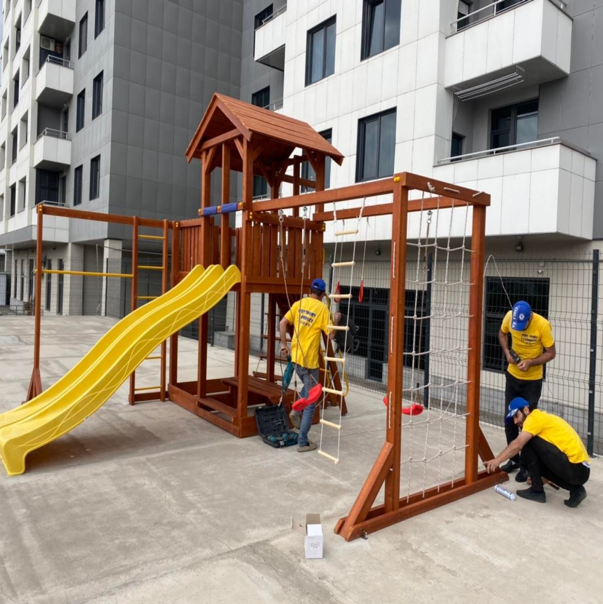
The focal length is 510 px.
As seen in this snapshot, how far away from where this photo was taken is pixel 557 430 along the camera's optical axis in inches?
171

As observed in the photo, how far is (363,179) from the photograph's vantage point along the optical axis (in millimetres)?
11547

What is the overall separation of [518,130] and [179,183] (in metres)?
14.6

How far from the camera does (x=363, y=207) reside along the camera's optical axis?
187 inches

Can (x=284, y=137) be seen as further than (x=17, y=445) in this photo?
Yes

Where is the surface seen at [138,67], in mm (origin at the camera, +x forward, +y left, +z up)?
(19844, 6355, 9140)

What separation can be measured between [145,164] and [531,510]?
63.3 feet

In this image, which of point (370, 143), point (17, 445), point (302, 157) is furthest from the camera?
point (370, 143)

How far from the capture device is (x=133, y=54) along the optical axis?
19641 mm

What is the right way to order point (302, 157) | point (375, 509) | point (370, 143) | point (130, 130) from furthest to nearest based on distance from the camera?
point (130, 130) → point (370, 143) → point (302, 157) → point (375, 509)

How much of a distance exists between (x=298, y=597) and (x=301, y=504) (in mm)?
1330

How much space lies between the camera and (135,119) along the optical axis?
19.8 metres

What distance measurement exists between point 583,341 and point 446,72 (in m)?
5.70

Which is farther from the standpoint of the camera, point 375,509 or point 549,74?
point 549,74

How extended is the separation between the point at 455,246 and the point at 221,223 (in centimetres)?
514

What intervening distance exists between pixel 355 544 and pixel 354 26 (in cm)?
1146

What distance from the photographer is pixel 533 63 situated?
8.91m

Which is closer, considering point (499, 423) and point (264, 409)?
point (264, 409)

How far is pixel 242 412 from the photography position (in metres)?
6.14

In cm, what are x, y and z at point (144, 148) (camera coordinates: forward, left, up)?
(2019, 624, 608)

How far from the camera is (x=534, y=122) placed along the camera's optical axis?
9.95 meters

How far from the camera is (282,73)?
679 inches

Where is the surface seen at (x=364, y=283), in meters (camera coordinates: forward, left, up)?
(12.12, -1.50, 0.44)
